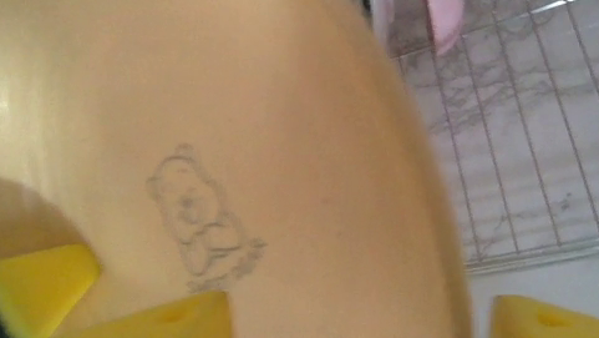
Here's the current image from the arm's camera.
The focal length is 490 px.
The gripper's remaining advance to be level with the dish rack located at column 589, row 109 is 30.4 cm.
To line up with the dish rack located at column 589, row 109, the gripper must shift right.
